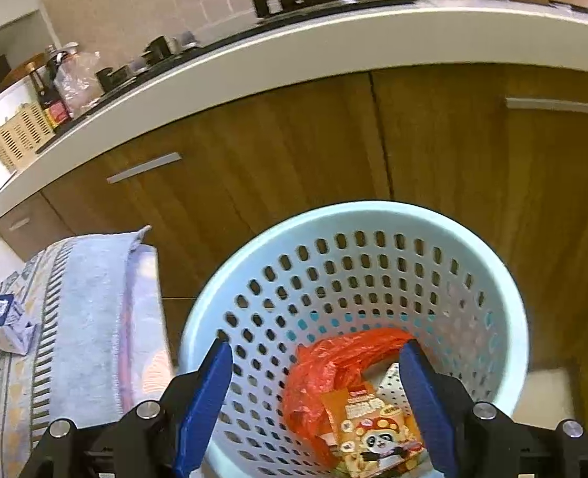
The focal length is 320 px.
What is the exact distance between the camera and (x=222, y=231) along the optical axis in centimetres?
46.5

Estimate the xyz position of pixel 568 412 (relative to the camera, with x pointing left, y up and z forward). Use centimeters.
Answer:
(-68.2, -42.0, 49.7)

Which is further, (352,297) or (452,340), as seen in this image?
(352,297)

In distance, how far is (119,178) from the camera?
41.7 cm

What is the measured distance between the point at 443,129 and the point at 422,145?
2.9cm

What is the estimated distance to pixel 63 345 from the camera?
22.1 cm

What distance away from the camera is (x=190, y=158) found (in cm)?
37.9

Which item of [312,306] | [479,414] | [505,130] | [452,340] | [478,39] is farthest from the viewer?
[312,306]

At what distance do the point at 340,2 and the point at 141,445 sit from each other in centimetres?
54.4

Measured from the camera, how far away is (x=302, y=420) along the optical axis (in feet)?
1.06

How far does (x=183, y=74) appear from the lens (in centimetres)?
28.6

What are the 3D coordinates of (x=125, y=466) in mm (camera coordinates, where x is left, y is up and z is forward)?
(39, -49, 52)

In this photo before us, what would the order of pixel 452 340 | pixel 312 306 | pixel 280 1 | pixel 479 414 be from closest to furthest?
pixel 479 414, pixel 452 340, pixel 312 306, pixel 280 1

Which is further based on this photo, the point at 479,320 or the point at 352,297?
the point at 352,297

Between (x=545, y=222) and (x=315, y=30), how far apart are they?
0.35 meters

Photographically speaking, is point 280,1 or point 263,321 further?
point 280,1

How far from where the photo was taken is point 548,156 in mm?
267

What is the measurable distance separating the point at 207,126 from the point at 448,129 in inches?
10.11

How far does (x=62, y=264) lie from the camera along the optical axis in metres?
0.31

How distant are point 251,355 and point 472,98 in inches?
13.57

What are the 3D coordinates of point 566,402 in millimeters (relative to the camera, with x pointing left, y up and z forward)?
(-686, -399, 519)

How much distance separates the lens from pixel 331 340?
1.289 feet

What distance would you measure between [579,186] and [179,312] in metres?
0.73
